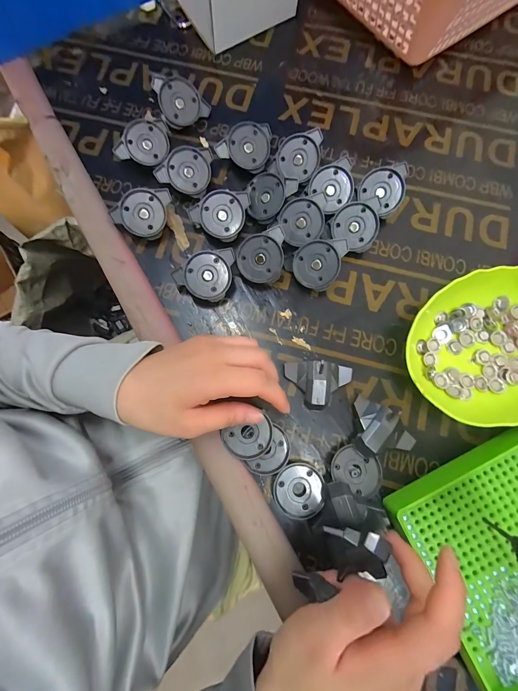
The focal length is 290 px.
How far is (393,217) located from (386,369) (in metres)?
0.16

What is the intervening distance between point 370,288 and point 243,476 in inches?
8.17

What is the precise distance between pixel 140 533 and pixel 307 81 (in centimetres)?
51.1

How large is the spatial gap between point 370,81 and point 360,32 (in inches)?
2.90

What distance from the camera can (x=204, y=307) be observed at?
0.929 feet

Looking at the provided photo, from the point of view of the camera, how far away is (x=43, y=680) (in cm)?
14.4

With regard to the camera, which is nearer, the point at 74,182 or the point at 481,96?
the point at 74,182

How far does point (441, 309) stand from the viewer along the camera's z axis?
0.27 meters

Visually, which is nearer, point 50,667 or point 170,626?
point 50,667

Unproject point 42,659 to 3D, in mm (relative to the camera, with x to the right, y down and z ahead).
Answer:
(-107, 156, 145)

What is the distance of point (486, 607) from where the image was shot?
0.22 m

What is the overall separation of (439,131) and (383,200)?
0.412 feet

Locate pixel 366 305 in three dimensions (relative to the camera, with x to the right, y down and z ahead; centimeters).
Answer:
(10.3, -3.8, 28.1)

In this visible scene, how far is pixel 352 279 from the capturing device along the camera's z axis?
0.946ft

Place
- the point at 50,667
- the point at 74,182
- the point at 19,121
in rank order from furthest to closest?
the point at 19,121 → the point at 74,182 → the point at 50,667

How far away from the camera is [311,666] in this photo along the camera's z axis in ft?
0.53

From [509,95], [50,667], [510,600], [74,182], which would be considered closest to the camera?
[50,667]

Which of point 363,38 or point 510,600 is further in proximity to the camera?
point 363,38

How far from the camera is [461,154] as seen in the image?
0.32 m

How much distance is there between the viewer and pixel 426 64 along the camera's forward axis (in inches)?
13.51

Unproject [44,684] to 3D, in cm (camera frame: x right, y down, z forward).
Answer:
(-10.6, 16.7, 14.4)

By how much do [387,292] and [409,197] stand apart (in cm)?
10.8

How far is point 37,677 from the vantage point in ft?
0.47
